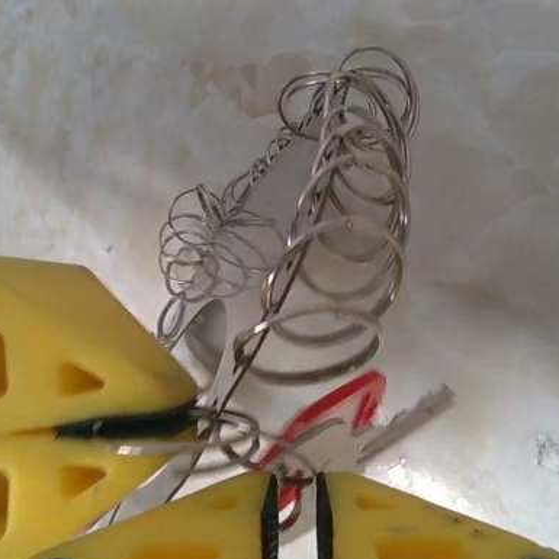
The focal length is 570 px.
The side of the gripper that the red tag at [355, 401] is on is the right.
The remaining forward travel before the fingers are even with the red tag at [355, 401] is 0.079 m.
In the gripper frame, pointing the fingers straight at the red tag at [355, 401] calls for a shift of 0.019 m right and 0.040 m down.
